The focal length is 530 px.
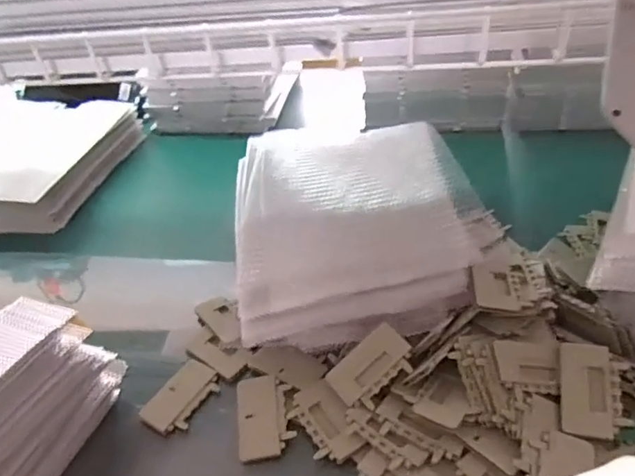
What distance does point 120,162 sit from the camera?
1029 mm

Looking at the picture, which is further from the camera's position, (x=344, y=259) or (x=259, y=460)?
(x=344, y=259)

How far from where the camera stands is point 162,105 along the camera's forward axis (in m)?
1.077

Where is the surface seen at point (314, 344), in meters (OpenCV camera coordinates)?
(-0.004, 0.122, 0.604)

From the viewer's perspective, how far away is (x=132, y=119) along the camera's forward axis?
3.556 feet

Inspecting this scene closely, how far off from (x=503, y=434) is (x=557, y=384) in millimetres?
75

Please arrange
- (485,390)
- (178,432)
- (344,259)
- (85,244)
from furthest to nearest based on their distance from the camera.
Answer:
1. (85,244)
2. (344,259)
3. (178,432)
4. (485,390)

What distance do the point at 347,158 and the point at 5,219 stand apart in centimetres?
59.4

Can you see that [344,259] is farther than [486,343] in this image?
Yes

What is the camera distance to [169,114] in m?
1.085

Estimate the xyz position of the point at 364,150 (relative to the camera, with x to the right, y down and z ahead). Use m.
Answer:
(0.066, -0.121, 0.736)

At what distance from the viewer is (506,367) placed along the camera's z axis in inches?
19.60

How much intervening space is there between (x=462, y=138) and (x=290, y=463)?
0.713m

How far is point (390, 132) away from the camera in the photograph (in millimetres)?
769

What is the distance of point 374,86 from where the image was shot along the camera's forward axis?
0.973 meters

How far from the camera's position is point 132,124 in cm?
108.1

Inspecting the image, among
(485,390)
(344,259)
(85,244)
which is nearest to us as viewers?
(485,390)

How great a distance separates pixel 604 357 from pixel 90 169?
2.835 feet

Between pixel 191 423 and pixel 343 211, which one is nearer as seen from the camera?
pixel 191 423

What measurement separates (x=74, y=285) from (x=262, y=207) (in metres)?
1.328

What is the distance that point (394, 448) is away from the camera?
48.1cm

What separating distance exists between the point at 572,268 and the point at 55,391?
0.596 meters

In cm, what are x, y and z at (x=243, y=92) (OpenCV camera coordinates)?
(-14.8, -29.0, 105.4)
